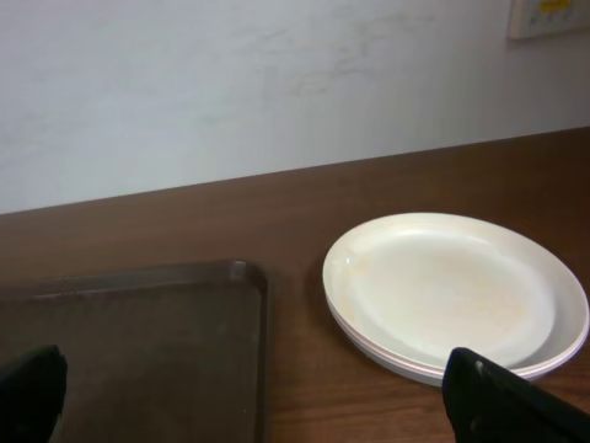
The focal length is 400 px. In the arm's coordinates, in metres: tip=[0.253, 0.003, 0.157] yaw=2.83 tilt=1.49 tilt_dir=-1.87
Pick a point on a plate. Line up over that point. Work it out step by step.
Plate: pixel (443, 283)
Where the gripper would land: below the picture
Error right in the picture: about 0.137 m
Error up in the picture: about 0.204 m
Picture right, in the arm's axes = (cos(yaw), sin(yaw)) = (cos(2.83), sin(2.83)) = (-0.952, 0.307)
Picture up, in the arm's axes = (-sin(yaw), cos(yaw)) = (-0.307, -0.952)
Move = error right * picture right + error up * picture up = 0.137 * (-0.952, 0.307) + 0.204 * (-0.307, -0.952) = (-0.193, -0.152) m
Goal = tip + move = (0.253, 0.003) + (-0.193, -0.152) = (0.060, -0.149) m
Length of the move = sqrt((-0.193)^2 + (-0.152)^2) = 0.246 m
Lined up before the move (within 0.02 m)? 0.246 >= 0.02, so no
